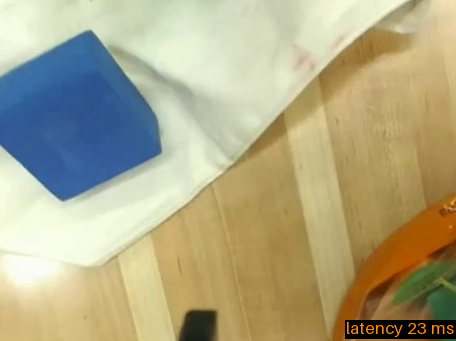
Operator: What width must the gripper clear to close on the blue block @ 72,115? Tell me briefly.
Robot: roughly 8.3 centimeters
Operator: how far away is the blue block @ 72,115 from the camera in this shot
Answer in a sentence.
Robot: The camera is 38.2 centimeters from the blue block @ 72,115.
